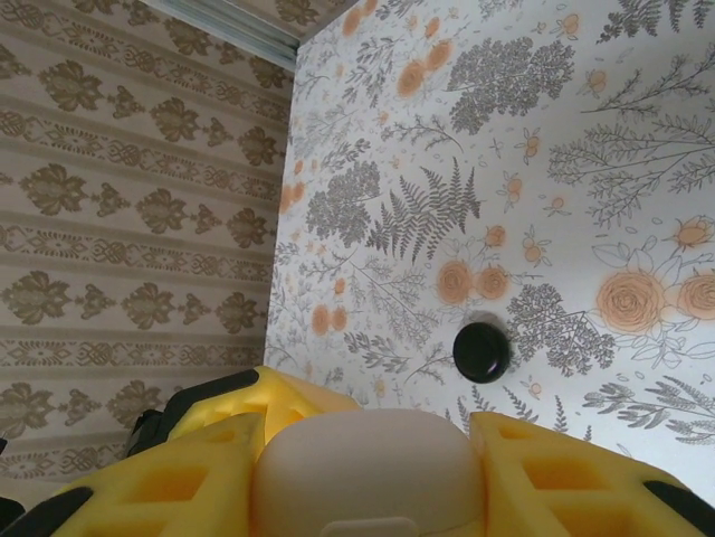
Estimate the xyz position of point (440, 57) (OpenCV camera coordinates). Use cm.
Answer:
(8.3, -21.8, 45.0)

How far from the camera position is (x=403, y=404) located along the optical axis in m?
0.428

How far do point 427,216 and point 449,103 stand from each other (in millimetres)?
114

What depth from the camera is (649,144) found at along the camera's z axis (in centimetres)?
28.6

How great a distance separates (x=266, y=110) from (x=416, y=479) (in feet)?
2.537

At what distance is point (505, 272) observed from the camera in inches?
14.11

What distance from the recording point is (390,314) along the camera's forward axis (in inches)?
18.10

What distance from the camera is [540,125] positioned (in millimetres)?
351

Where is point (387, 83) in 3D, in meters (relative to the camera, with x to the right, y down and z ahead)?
(0.031, -0.218, 0.515)

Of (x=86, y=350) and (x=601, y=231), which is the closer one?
(x=601, y=231)

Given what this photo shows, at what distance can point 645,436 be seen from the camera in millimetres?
267

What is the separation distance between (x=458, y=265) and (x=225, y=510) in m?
0.353

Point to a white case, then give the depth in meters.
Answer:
(366, 468), 0.072 meters

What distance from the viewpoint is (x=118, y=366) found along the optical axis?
61.2 cm

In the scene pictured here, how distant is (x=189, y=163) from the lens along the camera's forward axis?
67.6 centimetres

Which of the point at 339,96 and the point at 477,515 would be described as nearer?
the point at 477,515

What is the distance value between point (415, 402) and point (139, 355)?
0.429m
